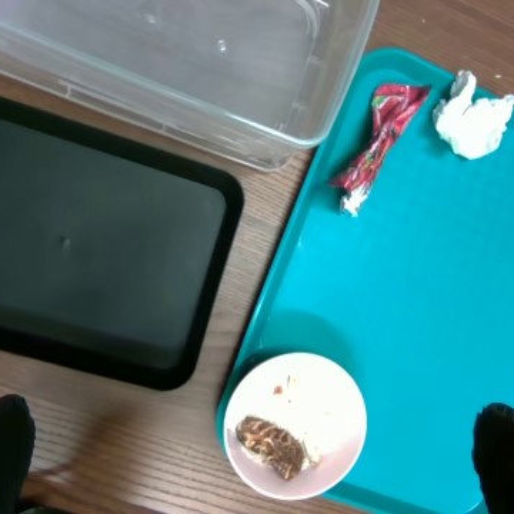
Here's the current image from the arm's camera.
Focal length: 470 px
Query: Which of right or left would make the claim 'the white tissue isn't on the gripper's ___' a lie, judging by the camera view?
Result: Right
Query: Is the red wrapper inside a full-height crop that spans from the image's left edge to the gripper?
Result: No
